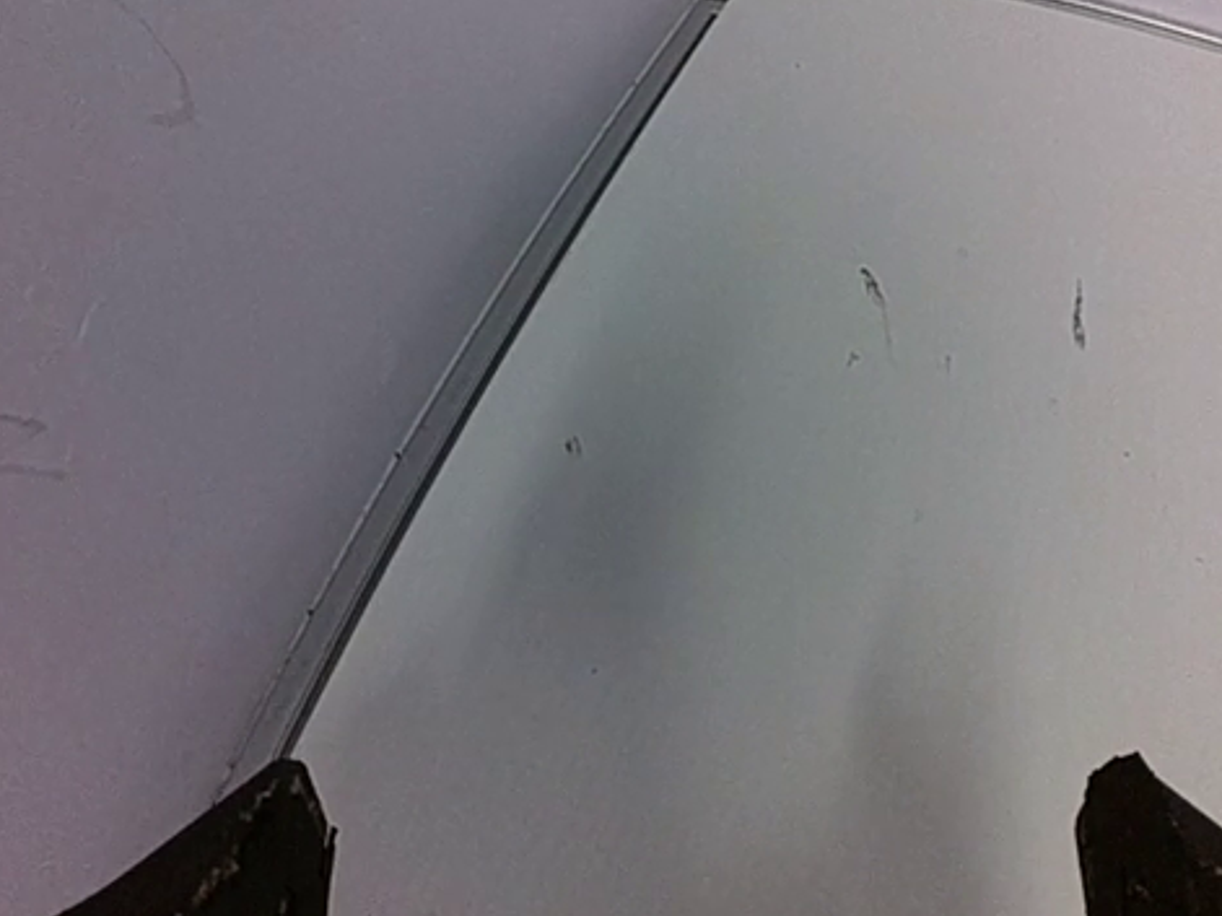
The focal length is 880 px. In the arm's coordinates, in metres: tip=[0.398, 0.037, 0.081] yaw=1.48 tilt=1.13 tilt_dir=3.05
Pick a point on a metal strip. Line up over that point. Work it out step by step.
Metal strip: at (502, 333)
Spot straight below the gripper: (717, 883)
Offset right in the image ≈ -0.063 m
Offset up in the image ≈ 0.149 m
Image right, in the arm's axes = (cos(yaw), sin(yaw)) = (cos(1.48), sin(1.48)) = (0.091, 0.996)
Image up, in the arm's axes = (-sin(yaw), cos(yaw)) = (-0.996, 0.091)
Move = offset right × image right + offset up × image up = -0.063 × (0.091, 0.996) + 0.149 × (-0.996, 0.091) = (-0.154, -0.049) m
New position = tip + move = (0.398, 0.037) + (-0.154, -0.049) = (0.244, -0.012) m
Length of the move = √((-0.154)² + (-0.049)²) = 0.162 m
Lined up already (within 0.02 m)? 0.162 ≥ 0.02, so no
